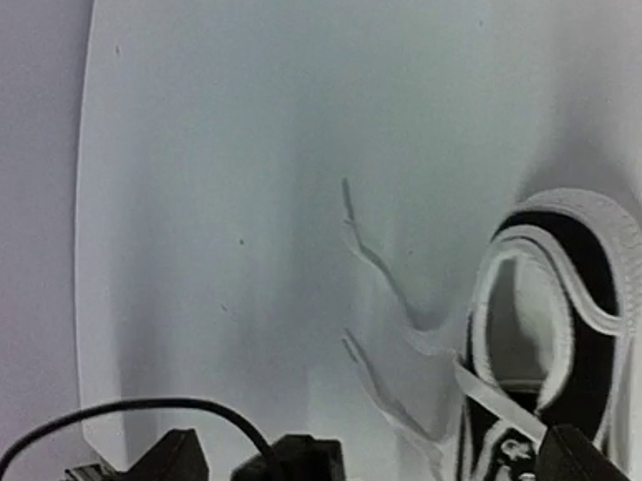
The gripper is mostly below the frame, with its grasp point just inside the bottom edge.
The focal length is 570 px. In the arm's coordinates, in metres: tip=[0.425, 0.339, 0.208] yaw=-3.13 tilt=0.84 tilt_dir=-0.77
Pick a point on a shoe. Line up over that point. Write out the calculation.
Shoe: pixel (558, 297)
Where the gripper would land: (606, 320)
Error right in the image ≈ -0.013 m
Error up in the image ≈ 0.012 m
Image right, in the arm's axes = (cos(yaw), sin(yaw)) = (cos(-3.13), sin(-3.13)) = (-1.000, -0.012)
Image up, in the arm's axes = (-sin(yaw), cos(yaw)) = (0.012, -1.000)
Move = error right × image right + error up × image up = -0.013 × (-1.000, -0.012) + 0.012 × (0.012, -1.000) = (0.013, -0.012) m
New position = tip + move = (0.425, 0.339) + (0.013, -0.012) = (0.438, 0.327) m
Distance to move = √(0.013² + (-0.012)²) = 0.018 m
Lined up to begin with (within 0.02 m)? 0.018 < 0.02, so yes
